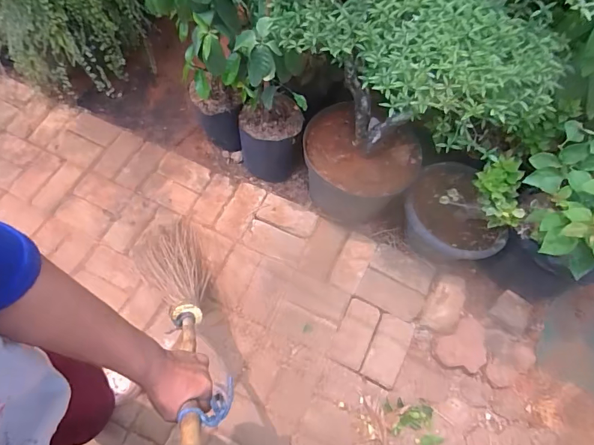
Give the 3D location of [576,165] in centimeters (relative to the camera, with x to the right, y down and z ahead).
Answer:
(60.5, -12.4, 89.0)

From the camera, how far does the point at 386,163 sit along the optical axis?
1.27 meters

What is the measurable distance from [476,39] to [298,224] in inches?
30.87

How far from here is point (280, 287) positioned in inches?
51.28

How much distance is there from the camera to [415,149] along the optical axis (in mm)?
1276

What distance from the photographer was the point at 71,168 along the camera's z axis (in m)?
1.48

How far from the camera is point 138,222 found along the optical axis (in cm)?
139.8

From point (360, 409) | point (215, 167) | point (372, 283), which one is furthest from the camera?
point (215, 167)

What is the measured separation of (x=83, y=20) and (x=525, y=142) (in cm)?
141.4

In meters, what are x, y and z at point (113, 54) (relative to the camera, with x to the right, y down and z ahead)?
(-0.671, -0.612, 1.458)

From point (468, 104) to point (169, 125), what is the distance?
3.813 ft

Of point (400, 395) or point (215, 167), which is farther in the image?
point (215, 167)

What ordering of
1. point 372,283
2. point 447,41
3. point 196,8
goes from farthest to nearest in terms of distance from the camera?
point 372,283
point 196,8
point 447,41

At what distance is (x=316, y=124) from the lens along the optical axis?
4.308 feet

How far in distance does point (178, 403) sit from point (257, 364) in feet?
2.45

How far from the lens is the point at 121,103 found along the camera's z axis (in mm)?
1592

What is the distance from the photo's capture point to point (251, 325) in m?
1.25

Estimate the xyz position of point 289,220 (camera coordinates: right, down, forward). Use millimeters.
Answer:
(-25, -7, 1395)

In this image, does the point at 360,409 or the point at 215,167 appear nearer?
the point at 360,409

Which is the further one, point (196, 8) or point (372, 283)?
point (372, 283)

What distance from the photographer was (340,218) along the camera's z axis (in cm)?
141.5

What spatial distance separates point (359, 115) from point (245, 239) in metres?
0.55

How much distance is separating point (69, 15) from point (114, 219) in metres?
0.67
